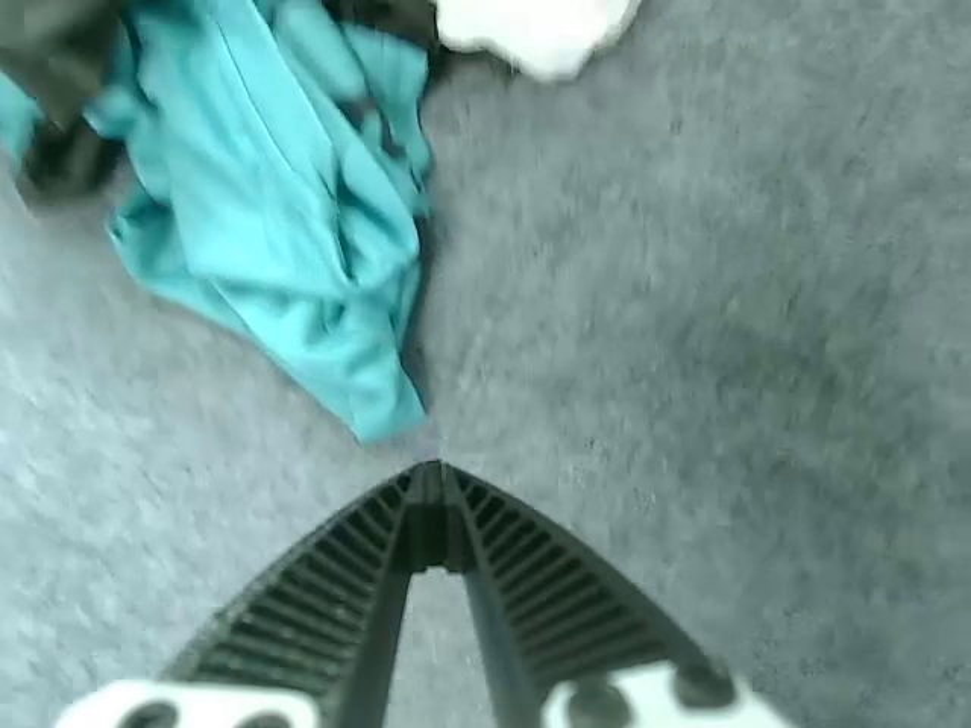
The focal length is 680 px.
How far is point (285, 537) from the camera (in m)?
0.285
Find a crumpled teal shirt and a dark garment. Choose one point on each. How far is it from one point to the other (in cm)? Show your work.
Crumpled teal shirt: pixel (273, 213), depth ≈ 25.2 cm
Dark garment: pixel (53, 69), depth ≈ 23.2 cm
Gap in the image plane ≈ 8.2 cm
Depth gap = 25.2 - 23.2 = 2.0 cm
Distance = sqrt(gap in the image plane^2 + depth gap^2) = sqrt(8.2^2 + 2.0^2) = 8.4 cm
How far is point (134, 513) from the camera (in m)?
0.289
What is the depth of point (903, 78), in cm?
28.1
